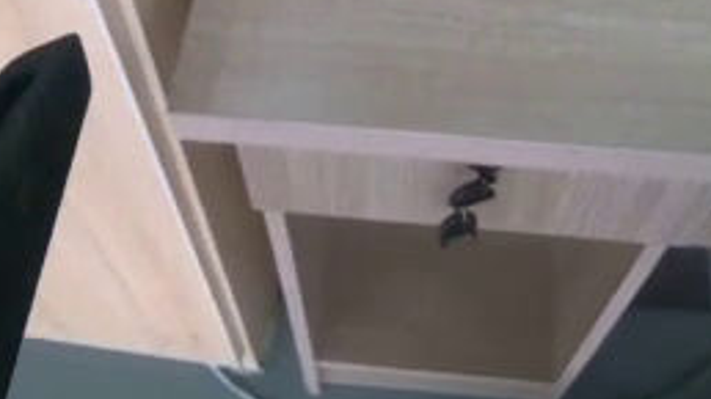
1. I'm wondering how far pixel x=626, y=127 is from pixel x=599, y=323. Use cm.
35.6 cm
2. How far from the camera would you say pixel x=122, y=26 is? Use cm.
49.7 cm
3. Compute the norm of the vector from pixel x=593, y=127 to pixel x=122, y=26. Use cm.
25.7 cm
